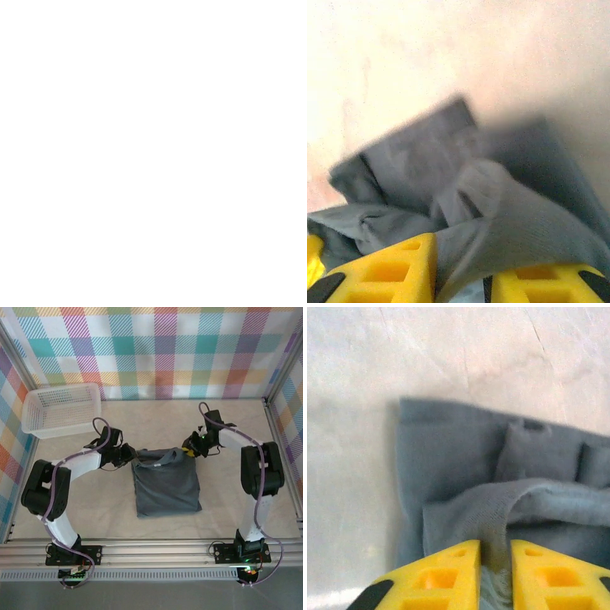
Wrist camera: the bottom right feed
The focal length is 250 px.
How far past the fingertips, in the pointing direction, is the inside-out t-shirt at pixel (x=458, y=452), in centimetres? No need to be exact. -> 5 centimetres
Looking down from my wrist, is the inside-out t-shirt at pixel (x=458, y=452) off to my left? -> Yes
